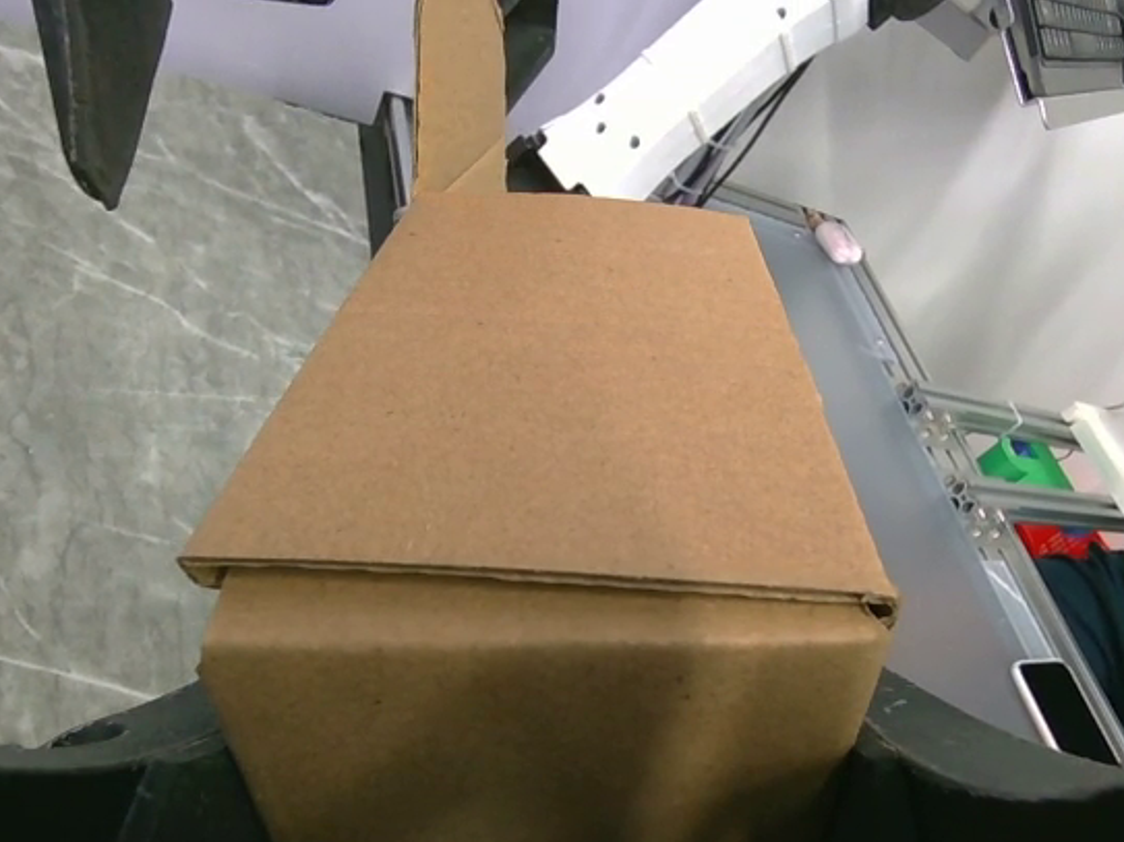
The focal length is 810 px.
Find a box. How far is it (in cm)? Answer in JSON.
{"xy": [545, 646], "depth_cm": 6.4}
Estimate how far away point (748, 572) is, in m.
0.068
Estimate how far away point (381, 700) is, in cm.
6.6
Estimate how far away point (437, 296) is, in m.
0.105
